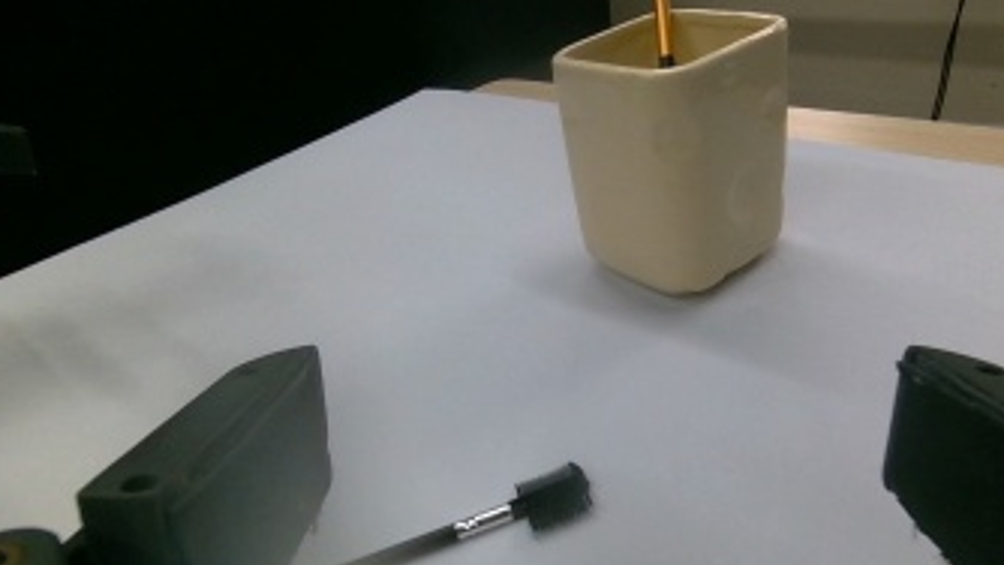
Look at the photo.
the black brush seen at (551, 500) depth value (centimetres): 23.1
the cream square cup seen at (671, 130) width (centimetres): 9.8
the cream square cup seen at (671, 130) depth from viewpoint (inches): 10.1
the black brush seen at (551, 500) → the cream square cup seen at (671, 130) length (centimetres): 14.9
